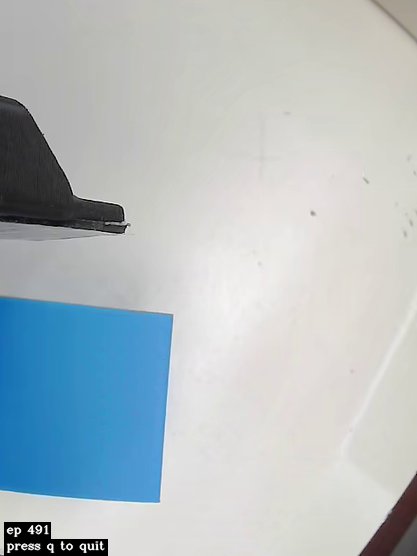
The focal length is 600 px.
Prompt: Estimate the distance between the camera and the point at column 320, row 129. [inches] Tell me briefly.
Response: Roughly 9.3 in from the viewpoint.

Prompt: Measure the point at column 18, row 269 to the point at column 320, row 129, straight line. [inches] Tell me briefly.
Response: Just about 5.2 in.

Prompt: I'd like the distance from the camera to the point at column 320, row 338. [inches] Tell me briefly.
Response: Roughly 9.1 in from the viewpoint.

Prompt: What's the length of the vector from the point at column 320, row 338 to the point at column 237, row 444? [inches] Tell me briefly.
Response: Approximately 2.1 in.

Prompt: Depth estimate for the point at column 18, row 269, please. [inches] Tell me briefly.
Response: About 7.8 in from the camera.

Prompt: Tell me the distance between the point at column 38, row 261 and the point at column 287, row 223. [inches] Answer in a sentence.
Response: It's about 3.7 in.

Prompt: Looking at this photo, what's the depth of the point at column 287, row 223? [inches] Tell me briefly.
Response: Looks like 9.0 in.

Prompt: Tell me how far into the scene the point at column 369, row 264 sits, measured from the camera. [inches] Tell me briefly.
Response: Roughly 9.4 in.

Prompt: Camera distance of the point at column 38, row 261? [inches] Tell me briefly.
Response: Around 7.9 in.

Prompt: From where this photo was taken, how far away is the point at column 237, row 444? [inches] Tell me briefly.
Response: Approximately 8.6 in.

